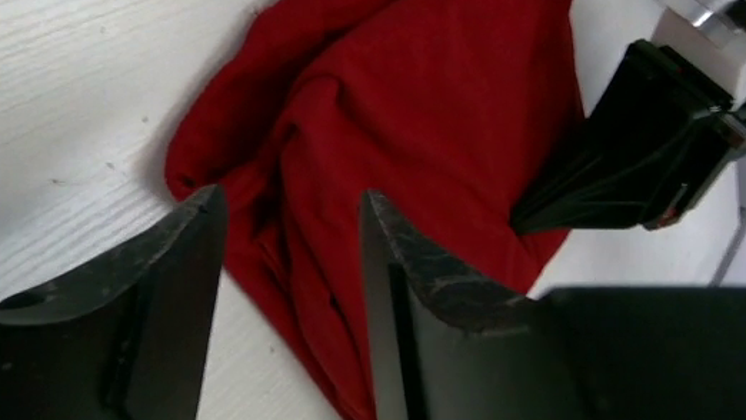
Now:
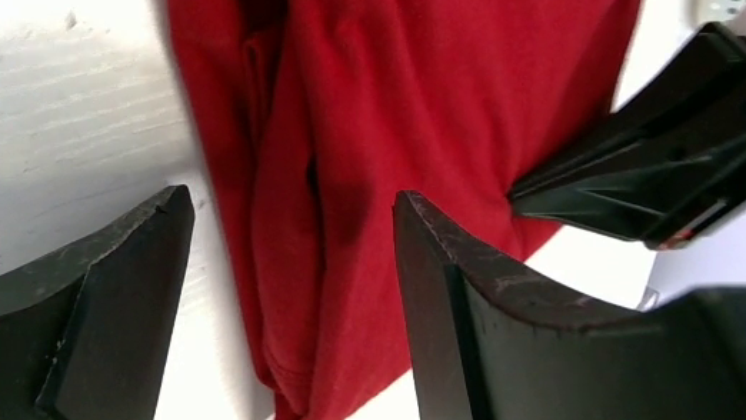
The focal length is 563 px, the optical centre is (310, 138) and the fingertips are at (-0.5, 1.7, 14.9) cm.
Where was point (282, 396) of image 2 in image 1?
out of view
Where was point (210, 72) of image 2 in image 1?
[242, 262]
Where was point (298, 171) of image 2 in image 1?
[324, 300]
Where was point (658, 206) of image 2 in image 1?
[638, 198]
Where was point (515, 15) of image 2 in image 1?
[447, 117]
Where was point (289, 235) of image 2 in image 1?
[331, 338]
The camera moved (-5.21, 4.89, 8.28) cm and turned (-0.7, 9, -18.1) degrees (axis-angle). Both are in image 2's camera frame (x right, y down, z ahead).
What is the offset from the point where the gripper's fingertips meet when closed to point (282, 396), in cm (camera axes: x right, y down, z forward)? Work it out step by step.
Same point in image 1: out of view, so can't triangulate
Depth by eye ~ 19.8 cm
Right of the camera = (x - centre x) * depth / focal length = (282 - 310) * 19.8 / 563 = -1.0 cm
Down from the camera = (y - centre y) * depth / focal length = (396 - 138) * 19.8 / 563 = 9.1 cm
Offset = (right, down, depth) - fingertips = (-1.0, 9.1, 19.8) - (-0.5, 1.7, 14.9) = (-0.5, 7.4, 4.9) cm
Between the fingers? no
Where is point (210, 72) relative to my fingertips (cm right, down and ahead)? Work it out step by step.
Same point in image 1: (242, 262)
Lens distortion: small
Corrected for the turn = (242, 262) rotated by (0.7, -9, 18.1) degrees = (116, 217)
Parallax in y = 217 - 72 = 145 px
Pixels from centre = 217 - 138 = 79 px
Depth = (focal length * move down - pixels from centre * move ahead) / parallax = (563 * 4.89 - 79 * 8.28) / 145 = (2753.07 - 654.12) / 145 = 2098.95 / 145 = 14.5 cm
Right of the camera = (x - centre x) * depth / focal length = (210 - 310) * 14.5 / 563 = -2.6 cm
Down from the camera = (y - centre y) * depth / focal length = (72 - 138) * 14.5 / 563 = -1.7 cm
Offset = (right, down, depth) - fingertips = (-2.6, -1.7, 14.5) - (-0.5, 1.7, 14.9) = (-2.1, -3.4, -0.4) cm
Between the fingers? no
